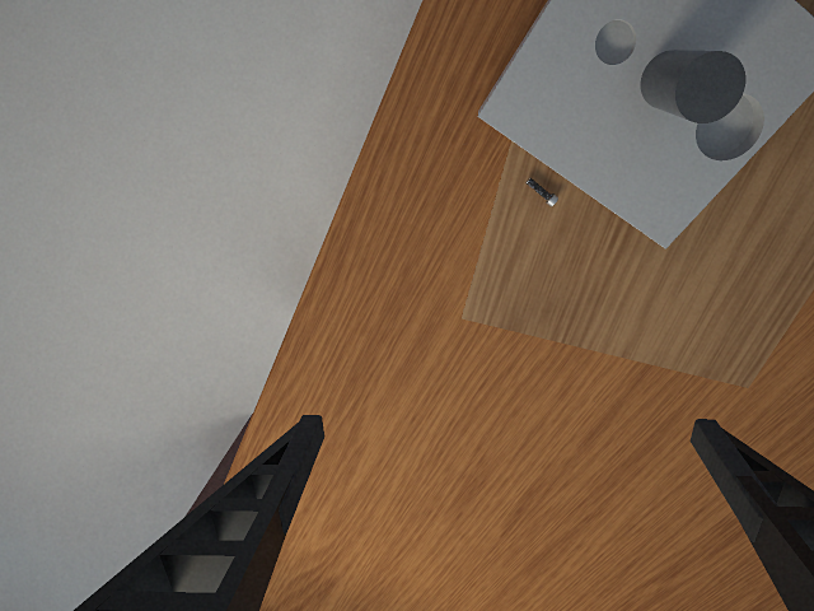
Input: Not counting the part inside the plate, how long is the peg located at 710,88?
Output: 68 mm
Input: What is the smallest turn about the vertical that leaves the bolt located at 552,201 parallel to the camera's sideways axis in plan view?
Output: 35 degrees
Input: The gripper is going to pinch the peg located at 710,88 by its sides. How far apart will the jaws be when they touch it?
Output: 34 mm
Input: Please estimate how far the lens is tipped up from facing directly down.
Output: 29 degrees
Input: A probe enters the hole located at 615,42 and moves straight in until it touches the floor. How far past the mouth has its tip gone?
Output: 7 mm
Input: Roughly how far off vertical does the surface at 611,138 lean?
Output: 90 degrees
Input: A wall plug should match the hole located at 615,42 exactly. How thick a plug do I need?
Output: 25 mm
